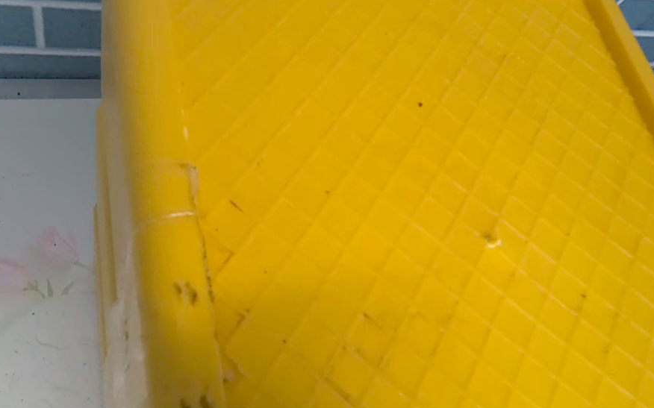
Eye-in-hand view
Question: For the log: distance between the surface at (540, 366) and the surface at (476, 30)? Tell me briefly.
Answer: Measured in 3D, the distance from the surface at (540, 366) to the surface at (476, 30) is 10.4 centimetres.

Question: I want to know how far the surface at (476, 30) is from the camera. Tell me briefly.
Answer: The range from the camera to the surface at (476, 30) is 18.4 centimetres.

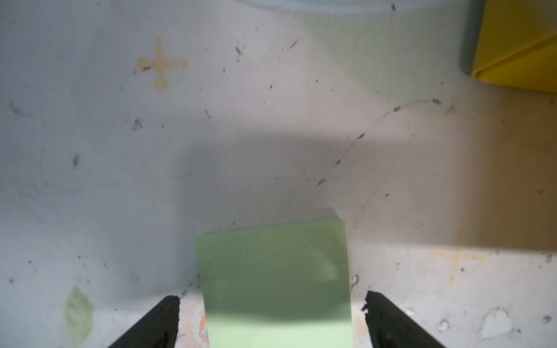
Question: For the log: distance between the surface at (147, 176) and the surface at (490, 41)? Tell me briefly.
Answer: Measured in 3D, the distance from the surface at (147, 176) to the surface at (490, 41) is 17.3 centimetres.

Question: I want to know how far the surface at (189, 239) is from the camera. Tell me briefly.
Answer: The range from the camera to the surface at (189, 239) is 10.4 centimetres.

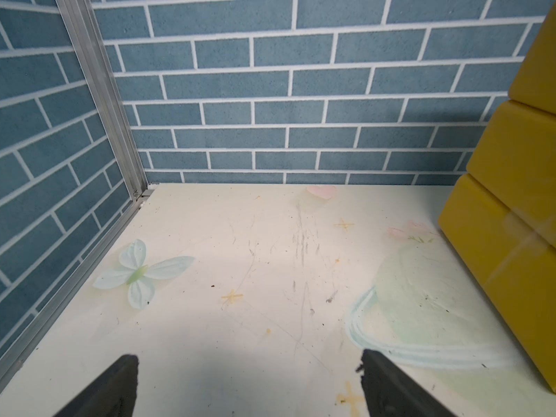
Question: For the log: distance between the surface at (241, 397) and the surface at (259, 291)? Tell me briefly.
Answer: Measured in 3D, the distance from the surface at (241, 397) to the surface at (259, 291) is 9.8 centimetres.

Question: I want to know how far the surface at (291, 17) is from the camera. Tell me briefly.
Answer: The range from the camera to the surface at (291, 17) is 35.4 centimetres.

